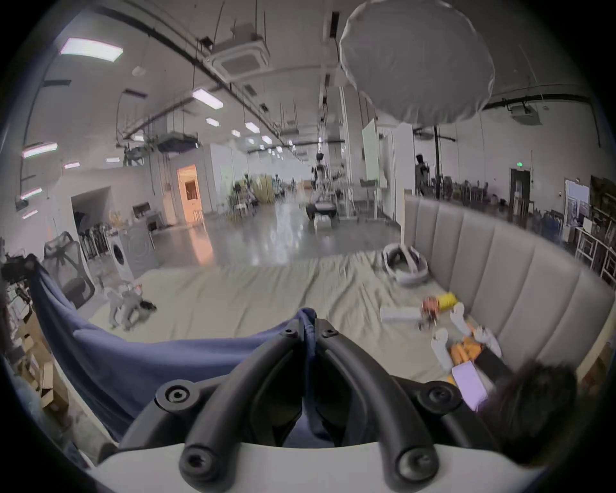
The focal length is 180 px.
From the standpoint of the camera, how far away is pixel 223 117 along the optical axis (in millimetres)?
5726

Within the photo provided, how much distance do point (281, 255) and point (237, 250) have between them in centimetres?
92.9

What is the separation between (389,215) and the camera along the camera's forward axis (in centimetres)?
367.6

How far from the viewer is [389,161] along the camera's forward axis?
318.4 centimetres

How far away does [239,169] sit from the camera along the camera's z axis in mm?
7008

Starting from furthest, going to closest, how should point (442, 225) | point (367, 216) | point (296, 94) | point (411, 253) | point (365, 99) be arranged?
point (296, 94), point (365, 99), point (367, 216), point (411, 253), point (442, 225)

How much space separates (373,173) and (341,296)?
3.631 meters

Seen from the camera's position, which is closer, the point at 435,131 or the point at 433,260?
the point at 433,260

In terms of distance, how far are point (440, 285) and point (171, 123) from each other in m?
8.491

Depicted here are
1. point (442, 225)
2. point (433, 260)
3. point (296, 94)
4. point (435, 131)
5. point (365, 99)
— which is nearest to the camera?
point (442, 225)

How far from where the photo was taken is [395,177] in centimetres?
301.8

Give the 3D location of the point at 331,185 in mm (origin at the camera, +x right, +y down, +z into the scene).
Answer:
(564, -1495, 4274)

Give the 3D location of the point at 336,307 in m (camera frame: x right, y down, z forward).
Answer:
(0.109, 0.231, 0.674)

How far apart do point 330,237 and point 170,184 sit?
7.473 metres

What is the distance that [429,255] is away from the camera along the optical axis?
2.426ft

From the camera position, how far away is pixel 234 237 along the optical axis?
3.786 metres

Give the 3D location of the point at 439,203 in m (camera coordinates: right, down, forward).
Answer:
(0.575, -0.193, 0.654)

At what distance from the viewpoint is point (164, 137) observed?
170.26 inches

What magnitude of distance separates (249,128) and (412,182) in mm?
6901

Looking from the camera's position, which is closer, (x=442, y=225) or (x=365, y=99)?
(x=442, y=225)

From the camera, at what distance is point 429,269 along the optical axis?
29.59 inches

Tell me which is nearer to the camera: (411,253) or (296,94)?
(411,253)

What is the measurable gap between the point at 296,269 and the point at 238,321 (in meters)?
0.453
